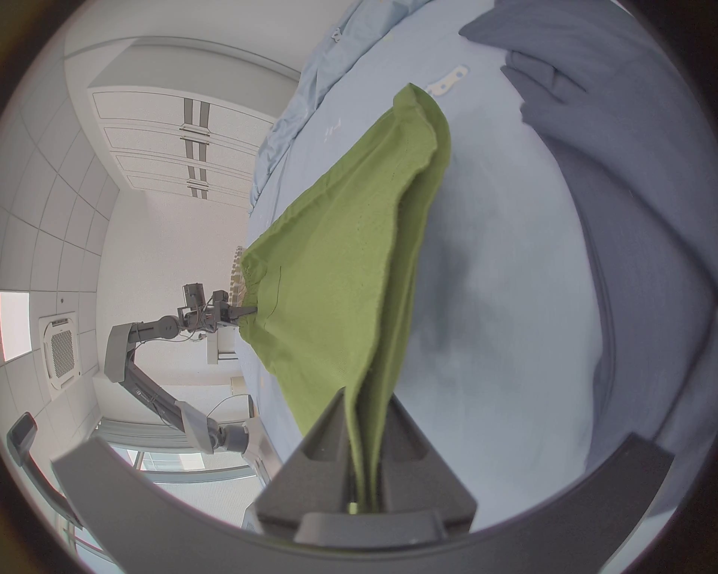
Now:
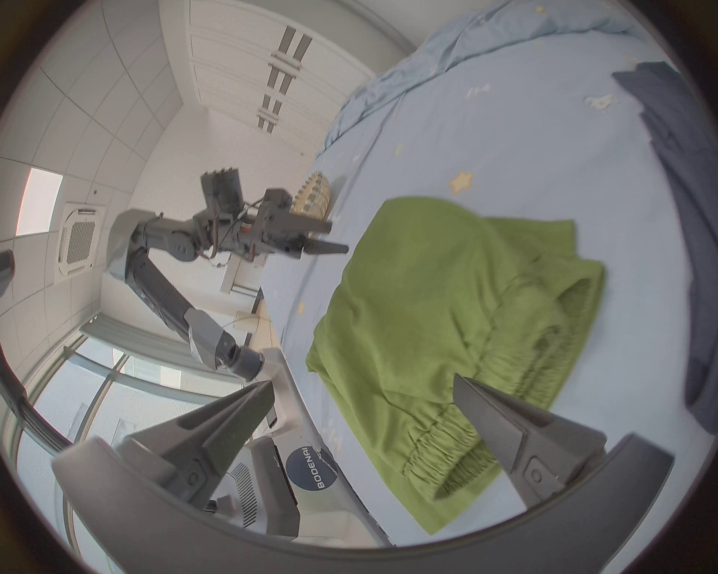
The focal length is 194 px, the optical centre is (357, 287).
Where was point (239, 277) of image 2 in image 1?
[221, 344]
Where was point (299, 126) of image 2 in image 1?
[229, 186]
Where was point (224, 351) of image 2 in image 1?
[216, 432]
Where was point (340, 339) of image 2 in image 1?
moved
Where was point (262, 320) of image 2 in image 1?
hidden
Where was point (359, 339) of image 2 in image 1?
moved
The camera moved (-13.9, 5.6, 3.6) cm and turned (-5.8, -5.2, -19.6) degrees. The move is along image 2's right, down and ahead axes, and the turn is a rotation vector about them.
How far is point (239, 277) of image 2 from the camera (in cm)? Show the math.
In image 1: (221, 344)
Lens distortion: too large to triangulate
Depth ≈ 306.6 cm
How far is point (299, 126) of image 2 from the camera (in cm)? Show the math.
In image 1: (229, 186)
Lens distortion: too large to triangulate
Depth ≈ 155.7 cm
